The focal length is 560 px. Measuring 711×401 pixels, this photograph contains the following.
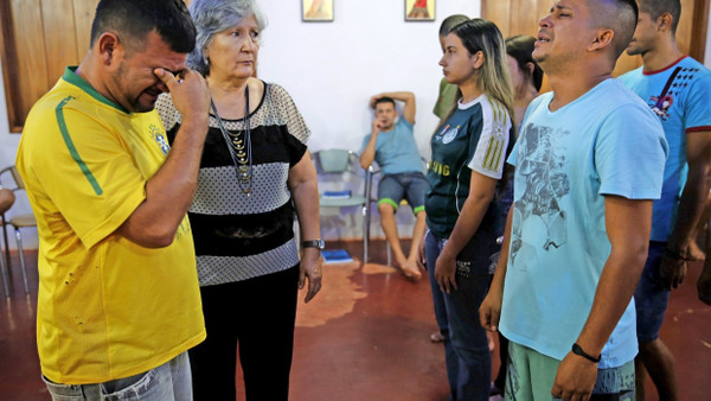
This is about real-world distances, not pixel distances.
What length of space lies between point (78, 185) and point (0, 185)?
167 inches

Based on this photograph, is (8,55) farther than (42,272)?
Yes

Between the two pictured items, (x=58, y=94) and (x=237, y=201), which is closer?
(x=58, y=94)

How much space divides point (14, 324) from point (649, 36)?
363 cm

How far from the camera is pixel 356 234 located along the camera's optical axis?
211 inches

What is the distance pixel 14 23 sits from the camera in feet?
15.5

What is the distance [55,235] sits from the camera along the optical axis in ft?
3.69

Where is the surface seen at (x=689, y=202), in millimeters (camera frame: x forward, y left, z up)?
(2031, -1202, -6)

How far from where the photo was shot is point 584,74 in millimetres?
1291

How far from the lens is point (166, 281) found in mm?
1229

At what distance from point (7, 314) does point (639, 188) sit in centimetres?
372

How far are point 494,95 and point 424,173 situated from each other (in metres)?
3.17

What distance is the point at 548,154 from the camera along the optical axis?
1.29 m

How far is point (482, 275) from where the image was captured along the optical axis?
6.66 ft

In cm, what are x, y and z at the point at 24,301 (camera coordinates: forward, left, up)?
(375, 220, -67)

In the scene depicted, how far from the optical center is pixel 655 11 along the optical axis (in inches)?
78.8

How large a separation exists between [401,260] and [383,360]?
61.7 inches

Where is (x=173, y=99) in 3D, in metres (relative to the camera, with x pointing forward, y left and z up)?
(1.20, 0.39, 0.21)

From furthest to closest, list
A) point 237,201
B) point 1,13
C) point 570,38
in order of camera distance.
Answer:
point 1,13
point 237,201
point 570,38

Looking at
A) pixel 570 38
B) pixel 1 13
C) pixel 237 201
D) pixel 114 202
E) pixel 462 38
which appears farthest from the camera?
pixel 1 13

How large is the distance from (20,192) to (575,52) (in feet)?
16.3

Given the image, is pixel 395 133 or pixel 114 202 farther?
pixel 395 133

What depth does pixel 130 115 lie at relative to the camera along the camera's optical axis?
4.01 feet
